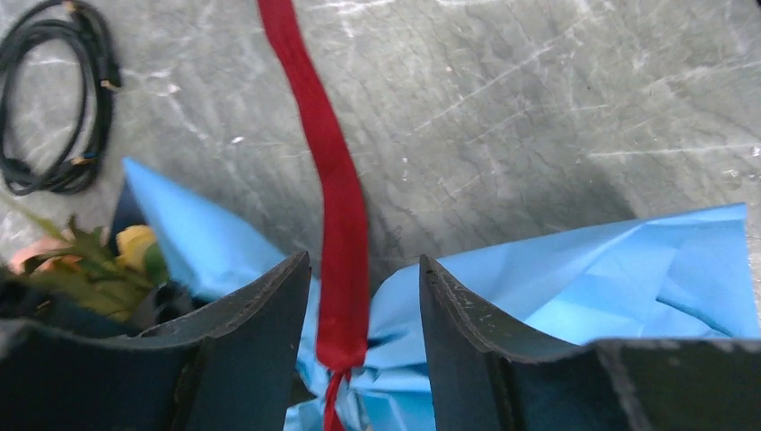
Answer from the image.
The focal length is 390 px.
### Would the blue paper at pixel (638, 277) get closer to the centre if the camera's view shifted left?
no

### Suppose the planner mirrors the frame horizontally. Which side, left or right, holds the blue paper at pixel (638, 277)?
left

